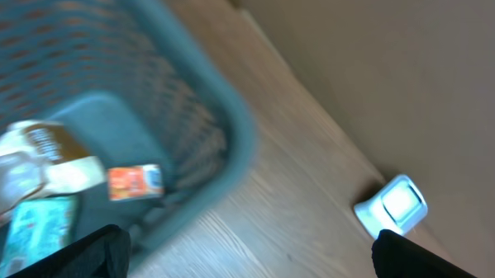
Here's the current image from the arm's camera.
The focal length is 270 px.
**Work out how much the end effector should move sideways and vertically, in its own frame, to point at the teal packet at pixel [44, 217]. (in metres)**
left by 0.284 m, down by 0.177 m

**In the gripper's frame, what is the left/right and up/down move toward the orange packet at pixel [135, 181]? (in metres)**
left by 0.179 m, down by 0.163 m

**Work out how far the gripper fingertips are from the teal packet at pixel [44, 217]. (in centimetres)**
39.7 cm

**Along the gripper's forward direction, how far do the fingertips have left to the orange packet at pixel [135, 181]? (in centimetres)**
28.3 cm

